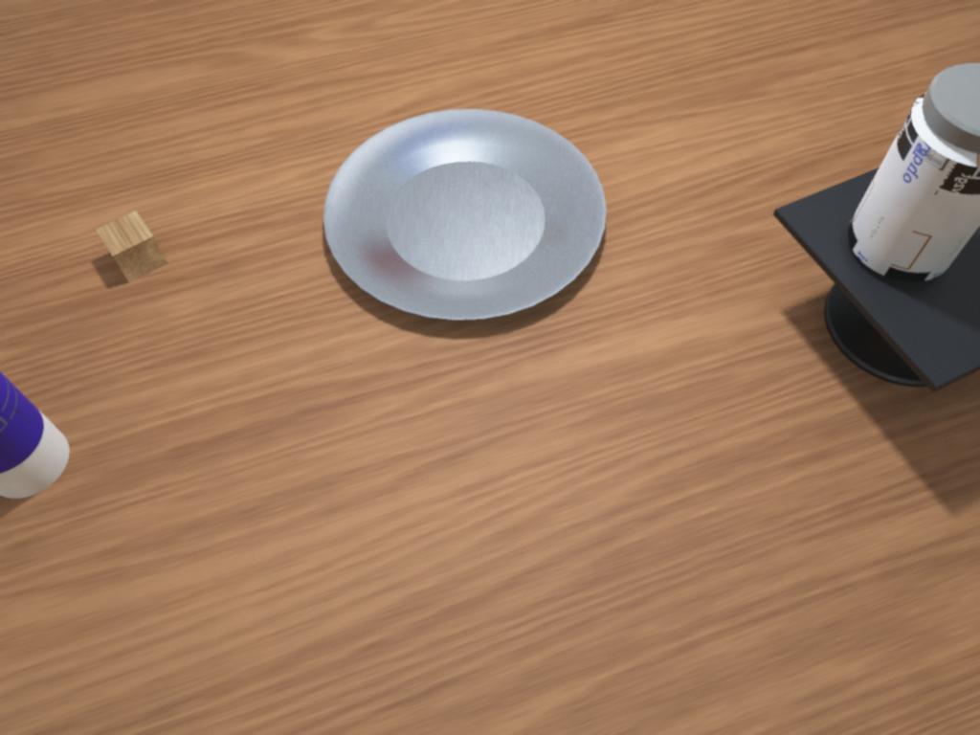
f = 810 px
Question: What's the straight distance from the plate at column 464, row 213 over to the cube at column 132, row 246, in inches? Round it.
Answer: 11 inches.

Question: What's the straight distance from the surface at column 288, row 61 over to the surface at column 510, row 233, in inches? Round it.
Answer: 13 inches.

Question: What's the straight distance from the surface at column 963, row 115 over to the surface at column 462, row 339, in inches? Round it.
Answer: 15 inches.

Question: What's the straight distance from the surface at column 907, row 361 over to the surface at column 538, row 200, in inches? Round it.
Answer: 13 inches.

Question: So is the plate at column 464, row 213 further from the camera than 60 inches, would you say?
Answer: No.

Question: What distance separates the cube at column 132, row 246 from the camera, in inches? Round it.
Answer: 26 inches.

